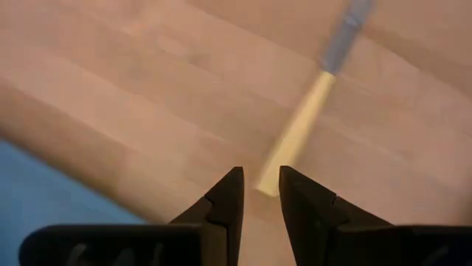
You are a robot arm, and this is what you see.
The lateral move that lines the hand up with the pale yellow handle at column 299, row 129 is 1.7 inches right.
